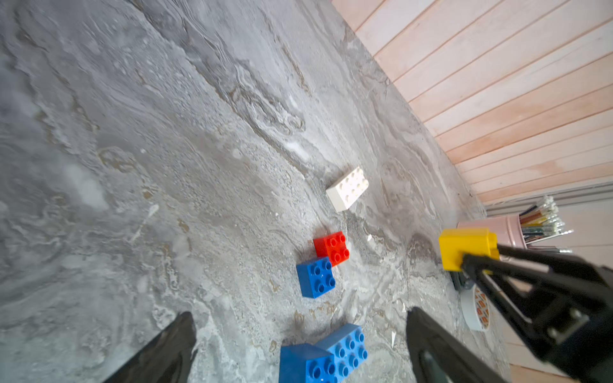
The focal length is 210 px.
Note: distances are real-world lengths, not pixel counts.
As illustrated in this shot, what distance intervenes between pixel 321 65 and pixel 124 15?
0.243m

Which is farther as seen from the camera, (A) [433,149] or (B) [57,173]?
(A) [433,149]

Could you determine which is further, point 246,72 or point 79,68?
point 246,72

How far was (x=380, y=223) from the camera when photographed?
335 mm

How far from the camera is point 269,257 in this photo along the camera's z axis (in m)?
0.209

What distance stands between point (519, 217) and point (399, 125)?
0.304m

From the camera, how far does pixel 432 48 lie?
0.426 m

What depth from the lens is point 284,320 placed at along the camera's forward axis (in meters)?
0.204

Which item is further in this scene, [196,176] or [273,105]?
[273,105]

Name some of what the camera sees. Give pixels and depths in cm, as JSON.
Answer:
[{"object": "small square yellow plastic brick", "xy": [464, 245], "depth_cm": 19.6}]

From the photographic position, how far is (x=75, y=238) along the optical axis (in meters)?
0.133

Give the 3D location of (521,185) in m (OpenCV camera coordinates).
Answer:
(0.670, -0.029, 0.651)

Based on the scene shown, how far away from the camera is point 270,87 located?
10.19 inches

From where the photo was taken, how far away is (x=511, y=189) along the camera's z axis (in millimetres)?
670

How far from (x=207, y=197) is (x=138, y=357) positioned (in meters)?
0.131

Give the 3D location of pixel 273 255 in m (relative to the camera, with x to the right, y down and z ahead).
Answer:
(-0.027, 0.055, 0.212)

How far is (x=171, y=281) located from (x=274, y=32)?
0.299 meters

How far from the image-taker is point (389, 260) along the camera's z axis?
328mm
